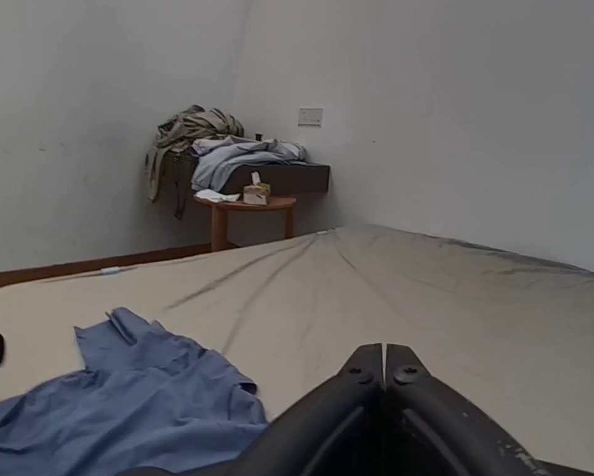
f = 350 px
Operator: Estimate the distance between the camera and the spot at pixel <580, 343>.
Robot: 55.9 cm.
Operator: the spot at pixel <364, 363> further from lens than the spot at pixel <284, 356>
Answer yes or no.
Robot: No.
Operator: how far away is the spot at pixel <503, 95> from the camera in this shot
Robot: 110.1 cm.
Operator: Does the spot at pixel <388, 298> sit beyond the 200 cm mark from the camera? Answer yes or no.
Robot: No.
